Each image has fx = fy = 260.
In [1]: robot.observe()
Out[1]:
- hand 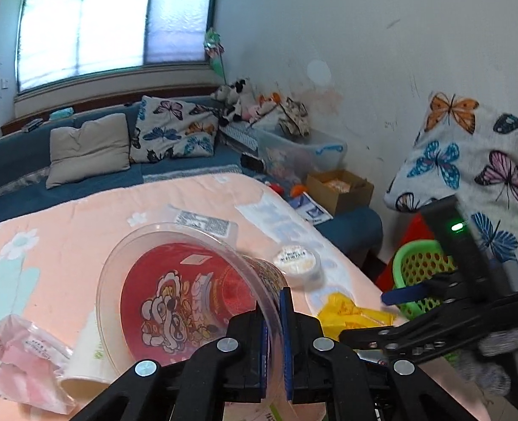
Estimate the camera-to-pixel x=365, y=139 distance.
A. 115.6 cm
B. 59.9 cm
A
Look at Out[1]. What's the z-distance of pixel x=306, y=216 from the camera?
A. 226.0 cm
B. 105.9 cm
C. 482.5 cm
B
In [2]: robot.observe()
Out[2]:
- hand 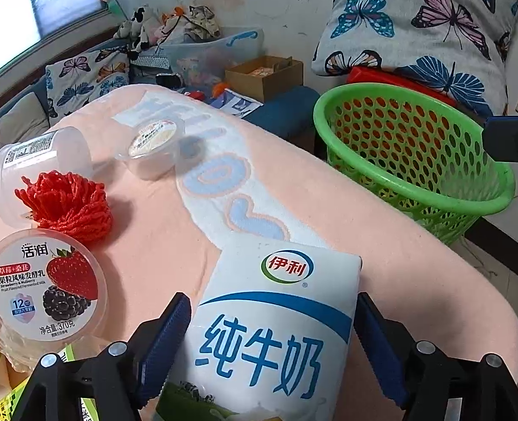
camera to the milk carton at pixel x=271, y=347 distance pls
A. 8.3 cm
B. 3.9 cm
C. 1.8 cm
A
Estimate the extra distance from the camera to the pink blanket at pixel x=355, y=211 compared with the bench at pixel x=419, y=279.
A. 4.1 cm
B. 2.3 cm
A
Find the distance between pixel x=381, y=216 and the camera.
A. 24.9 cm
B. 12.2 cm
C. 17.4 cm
C
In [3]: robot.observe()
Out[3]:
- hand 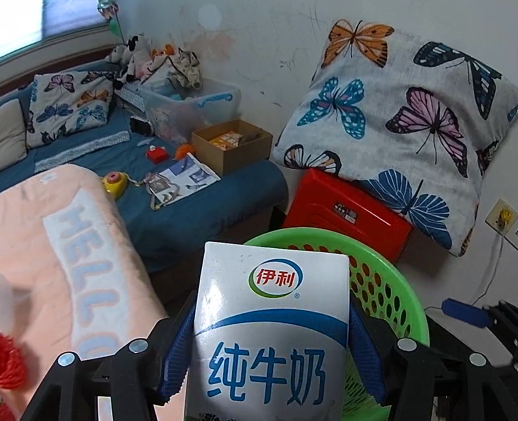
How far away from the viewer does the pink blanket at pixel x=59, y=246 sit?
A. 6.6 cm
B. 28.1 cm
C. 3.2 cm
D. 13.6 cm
B
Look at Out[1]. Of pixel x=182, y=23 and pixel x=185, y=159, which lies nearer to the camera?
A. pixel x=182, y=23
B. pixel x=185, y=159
B
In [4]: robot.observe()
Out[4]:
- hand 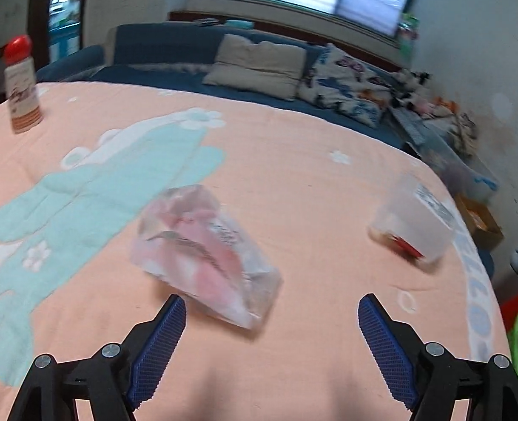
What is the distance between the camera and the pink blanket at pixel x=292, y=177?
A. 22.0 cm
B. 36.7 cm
B
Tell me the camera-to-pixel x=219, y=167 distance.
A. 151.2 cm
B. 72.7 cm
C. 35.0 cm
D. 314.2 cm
C
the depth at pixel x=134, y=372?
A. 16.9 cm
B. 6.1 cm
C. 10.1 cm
B
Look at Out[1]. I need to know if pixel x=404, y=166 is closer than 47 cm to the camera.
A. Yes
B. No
B
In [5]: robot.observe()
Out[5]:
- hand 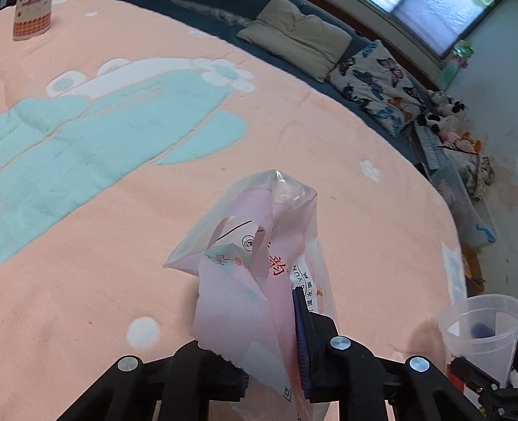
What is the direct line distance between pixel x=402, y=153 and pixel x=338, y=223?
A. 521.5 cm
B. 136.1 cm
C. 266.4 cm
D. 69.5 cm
B
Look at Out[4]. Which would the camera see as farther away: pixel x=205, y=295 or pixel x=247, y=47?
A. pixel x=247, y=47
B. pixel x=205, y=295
A
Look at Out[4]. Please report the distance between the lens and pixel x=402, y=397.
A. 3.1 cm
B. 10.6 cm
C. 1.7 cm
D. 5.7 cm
D
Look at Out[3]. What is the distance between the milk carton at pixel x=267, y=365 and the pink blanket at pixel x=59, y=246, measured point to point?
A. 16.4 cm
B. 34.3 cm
B
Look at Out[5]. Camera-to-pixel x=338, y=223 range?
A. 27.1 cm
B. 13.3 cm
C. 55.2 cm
A
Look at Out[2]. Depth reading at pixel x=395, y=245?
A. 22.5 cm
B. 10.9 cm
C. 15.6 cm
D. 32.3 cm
C
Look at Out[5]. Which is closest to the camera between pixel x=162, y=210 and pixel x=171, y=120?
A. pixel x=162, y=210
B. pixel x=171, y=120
A
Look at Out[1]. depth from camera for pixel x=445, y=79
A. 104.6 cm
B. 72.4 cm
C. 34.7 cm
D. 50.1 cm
B
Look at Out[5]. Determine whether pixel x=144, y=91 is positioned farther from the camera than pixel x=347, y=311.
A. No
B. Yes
B
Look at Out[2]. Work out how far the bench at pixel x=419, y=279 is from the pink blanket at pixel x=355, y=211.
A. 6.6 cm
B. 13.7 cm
A
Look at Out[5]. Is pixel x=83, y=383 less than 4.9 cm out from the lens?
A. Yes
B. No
B
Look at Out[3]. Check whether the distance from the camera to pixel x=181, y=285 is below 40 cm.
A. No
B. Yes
A
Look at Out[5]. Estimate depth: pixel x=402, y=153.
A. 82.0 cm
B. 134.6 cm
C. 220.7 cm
B
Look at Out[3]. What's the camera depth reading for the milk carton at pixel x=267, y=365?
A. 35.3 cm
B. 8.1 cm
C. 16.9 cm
B
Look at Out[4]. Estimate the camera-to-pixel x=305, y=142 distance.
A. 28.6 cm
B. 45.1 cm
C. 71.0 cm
B
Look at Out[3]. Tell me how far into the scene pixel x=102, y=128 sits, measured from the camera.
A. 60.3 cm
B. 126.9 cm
B
